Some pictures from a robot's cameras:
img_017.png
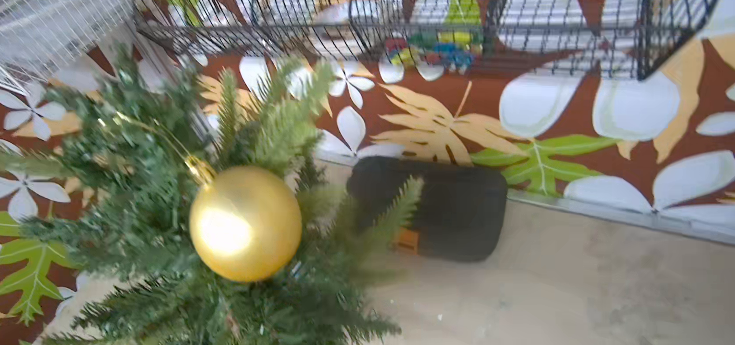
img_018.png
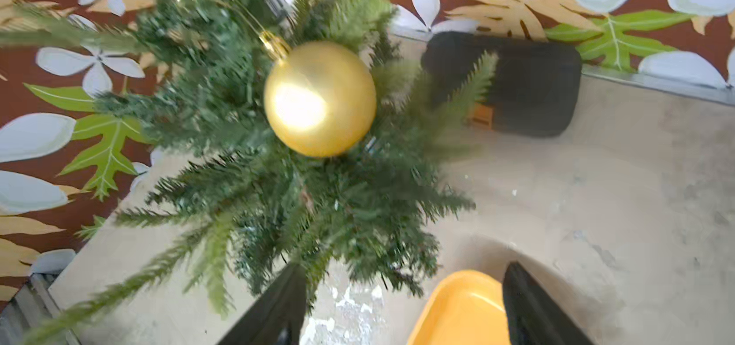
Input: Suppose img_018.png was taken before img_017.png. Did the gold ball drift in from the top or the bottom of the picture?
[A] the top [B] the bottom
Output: A
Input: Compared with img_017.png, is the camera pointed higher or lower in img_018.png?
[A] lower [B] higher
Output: A
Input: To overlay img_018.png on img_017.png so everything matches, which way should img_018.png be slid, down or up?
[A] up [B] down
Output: B
